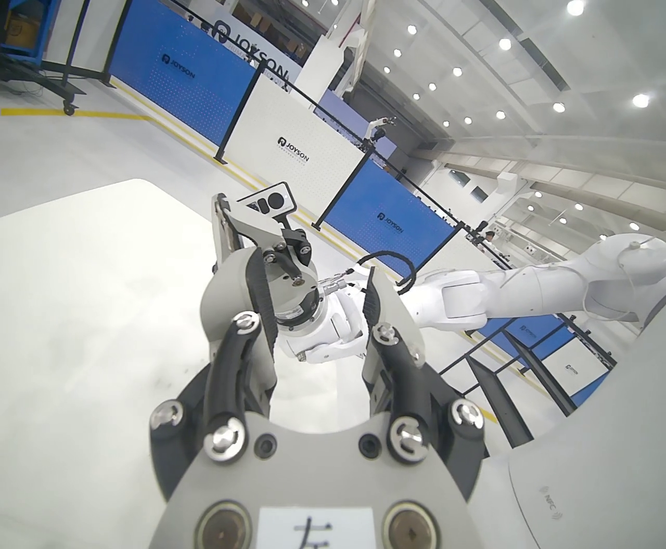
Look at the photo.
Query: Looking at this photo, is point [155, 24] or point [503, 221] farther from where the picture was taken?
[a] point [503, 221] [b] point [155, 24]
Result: [a]
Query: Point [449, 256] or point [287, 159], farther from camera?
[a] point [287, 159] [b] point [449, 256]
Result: [b]
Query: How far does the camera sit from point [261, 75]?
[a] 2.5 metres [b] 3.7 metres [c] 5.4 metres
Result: [a]
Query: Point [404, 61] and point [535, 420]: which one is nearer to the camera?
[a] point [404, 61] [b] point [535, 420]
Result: [b]
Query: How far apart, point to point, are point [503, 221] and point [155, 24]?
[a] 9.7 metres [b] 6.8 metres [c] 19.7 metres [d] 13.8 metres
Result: [b]
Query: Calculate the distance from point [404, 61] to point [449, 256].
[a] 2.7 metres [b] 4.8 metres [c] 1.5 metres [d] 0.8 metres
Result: [b]
